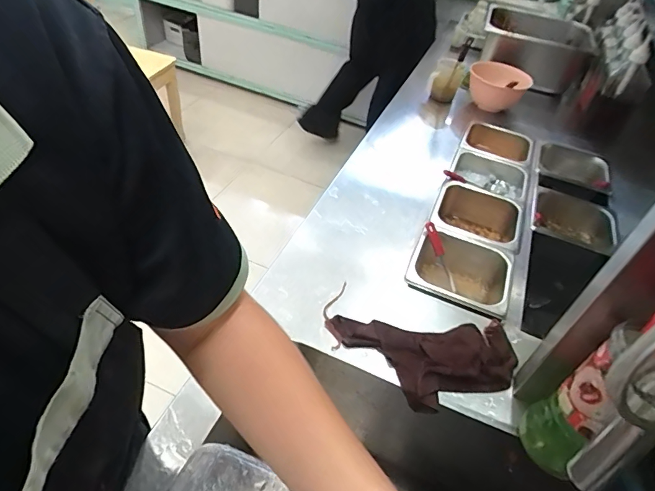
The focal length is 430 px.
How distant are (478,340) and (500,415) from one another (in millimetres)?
104

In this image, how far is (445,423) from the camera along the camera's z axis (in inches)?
23.18

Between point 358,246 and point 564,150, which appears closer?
point 358,246

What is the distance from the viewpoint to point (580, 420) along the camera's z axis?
45.0 cm

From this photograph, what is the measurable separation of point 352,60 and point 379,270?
181.2cm

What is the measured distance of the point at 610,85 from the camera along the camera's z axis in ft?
3.49

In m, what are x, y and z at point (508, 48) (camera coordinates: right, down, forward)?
(0.555, -0.603, 1.320)

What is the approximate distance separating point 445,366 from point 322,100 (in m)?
2.27

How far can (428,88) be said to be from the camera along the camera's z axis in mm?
1231

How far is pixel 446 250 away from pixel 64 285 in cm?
71.0

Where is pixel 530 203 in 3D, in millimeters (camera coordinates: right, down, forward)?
(440, -91, 934)

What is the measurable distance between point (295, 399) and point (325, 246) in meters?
0.50

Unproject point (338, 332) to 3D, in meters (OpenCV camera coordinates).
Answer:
(0.017, 0.127, 0.628)

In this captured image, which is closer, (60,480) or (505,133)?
(60,480)

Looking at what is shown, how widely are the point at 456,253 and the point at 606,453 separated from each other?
54.8cm

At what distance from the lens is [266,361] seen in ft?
1.11

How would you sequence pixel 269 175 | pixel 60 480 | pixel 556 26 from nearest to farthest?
1. pixel 60 480
2. pixel 556 26
3. pixel 269 175

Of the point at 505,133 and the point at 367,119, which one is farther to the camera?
the point at 367,119

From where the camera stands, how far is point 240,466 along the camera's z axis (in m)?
0.39

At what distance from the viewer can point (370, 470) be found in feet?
0.99

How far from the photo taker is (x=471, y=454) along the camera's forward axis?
0.63 meters

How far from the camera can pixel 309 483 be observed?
0.30m

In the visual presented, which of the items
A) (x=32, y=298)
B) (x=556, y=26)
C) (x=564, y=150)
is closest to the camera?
(x=32, y=298)
